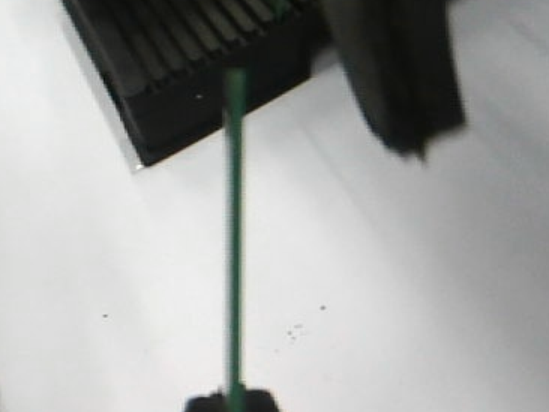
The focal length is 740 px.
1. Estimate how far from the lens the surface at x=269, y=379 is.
I'd estimate 28.5 centimeters.
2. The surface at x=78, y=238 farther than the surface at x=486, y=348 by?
Roughly 6.8 centimeters.
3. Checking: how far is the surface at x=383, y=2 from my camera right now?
The surface at x=383, y=2 sits about 9.4 centimeters away.
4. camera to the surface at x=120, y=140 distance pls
The surface at x=120, y=140 sits about 37.5 centimeters away.
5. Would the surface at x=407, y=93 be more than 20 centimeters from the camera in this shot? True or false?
false
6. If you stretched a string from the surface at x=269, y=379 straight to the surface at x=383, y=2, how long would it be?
Looks like 21.3 centimeters.
